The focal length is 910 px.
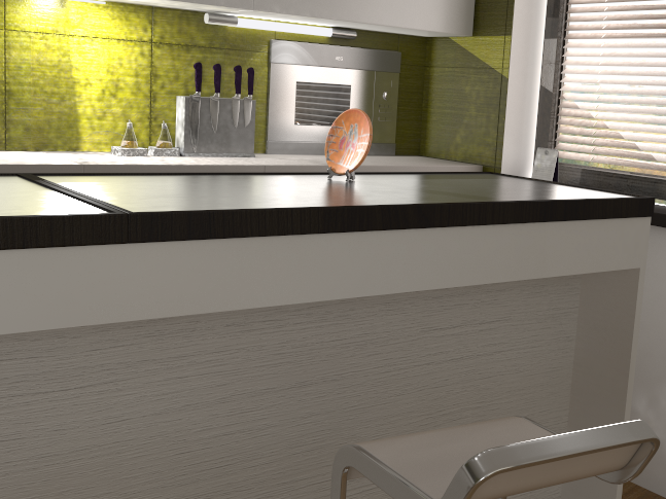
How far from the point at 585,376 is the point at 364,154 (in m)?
0.94

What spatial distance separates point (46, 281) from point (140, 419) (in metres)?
0.48

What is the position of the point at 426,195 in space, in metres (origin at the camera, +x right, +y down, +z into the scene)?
(0.23, -0.13, 2.19)

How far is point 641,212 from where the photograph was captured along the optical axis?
7.88ft

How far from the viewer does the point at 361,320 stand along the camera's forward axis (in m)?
2.21

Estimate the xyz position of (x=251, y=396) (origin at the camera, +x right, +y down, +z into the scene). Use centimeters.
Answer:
(-18, 33, 208)

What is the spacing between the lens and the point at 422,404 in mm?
2366

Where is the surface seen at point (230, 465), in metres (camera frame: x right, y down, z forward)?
(-0.23, 0.48, 2.08)

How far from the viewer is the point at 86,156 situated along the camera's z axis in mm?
3226

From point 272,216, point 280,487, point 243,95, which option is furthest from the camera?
point 243,95

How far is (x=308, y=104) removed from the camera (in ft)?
12.7

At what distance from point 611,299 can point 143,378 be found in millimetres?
1333

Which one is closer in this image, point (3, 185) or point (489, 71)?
point (3, 185)

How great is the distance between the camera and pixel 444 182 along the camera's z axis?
8.37 feet

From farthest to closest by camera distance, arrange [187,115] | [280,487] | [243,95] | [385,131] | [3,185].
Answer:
[385,131]
[243,95]
[187,115]
[280,487]
[3,185]

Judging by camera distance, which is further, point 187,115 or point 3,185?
point 187,115

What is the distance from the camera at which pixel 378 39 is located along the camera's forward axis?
13.2 ft

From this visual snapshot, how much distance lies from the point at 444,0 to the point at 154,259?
248 centimetres

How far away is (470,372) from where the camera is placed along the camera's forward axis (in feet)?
8.02

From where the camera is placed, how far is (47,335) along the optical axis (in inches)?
71.0

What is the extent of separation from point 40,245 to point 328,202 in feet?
2.09

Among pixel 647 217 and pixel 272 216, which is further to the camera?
pixel 647 217

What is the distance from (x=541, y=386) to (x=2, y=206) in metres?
1.59
